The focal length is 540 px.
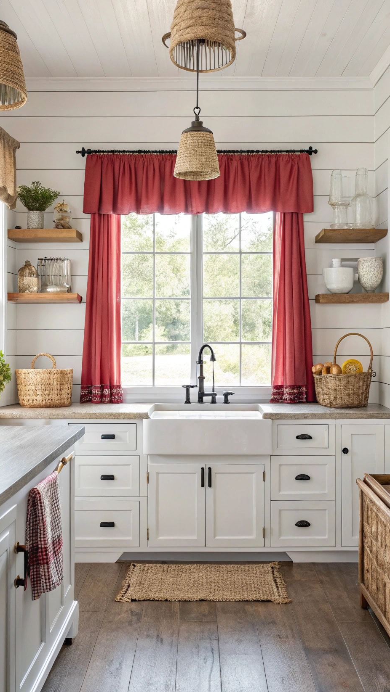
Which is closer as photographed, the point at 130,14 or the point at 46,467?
the point at 46,467

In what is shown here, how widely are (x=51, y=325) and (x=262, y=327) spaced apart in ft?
4.79

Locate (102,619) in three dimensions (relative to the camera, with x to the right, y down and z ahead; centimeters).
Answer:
(-44, 130, 261)

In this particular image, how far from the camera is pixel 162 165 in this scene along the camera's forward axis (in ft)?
12.0

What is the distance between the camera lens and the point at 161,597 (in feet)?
9.24

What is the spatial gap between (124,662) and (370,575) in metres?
1.18

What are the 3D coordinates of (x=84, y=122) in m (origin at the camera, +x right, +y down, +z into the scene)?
(-0.76, -1.54, 3.70)

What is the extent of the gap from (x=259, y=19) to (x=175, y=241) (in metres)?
1.43

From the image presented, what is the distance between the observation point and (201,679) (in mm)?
2163

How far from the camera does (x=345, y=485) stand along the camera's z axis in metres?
3.28

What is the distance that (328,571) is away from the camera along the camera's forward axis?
3.17m

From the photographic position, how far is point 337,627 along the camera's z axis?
2541 millimetres

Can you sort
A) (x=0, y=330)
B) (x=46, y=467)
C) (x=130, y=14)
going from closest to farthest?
(x=46, y=467), (x=130, y=14), (x=0, y=330)

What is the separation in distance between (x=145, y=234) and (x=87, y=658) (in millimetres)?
2565

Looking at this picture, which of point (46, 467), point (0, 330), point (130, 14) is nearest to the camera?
point (46, 467)

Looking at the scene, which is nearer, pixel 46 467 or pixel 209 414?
pixel 46 467

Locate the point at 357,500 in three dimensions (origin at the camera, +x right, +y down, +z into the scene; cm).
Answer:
(98, 92, 328)

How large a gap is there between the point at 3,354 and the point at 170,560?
5.15 feet

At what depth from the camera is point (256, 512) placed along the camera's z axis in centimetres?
325

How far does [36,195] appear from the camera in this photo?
357cm

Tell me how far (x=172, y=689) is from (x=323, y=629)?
2.61 feet

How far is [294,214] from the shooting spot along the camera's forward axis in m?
3.64

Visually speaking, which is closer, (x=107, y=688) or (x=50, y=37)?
(x=107, y=688)
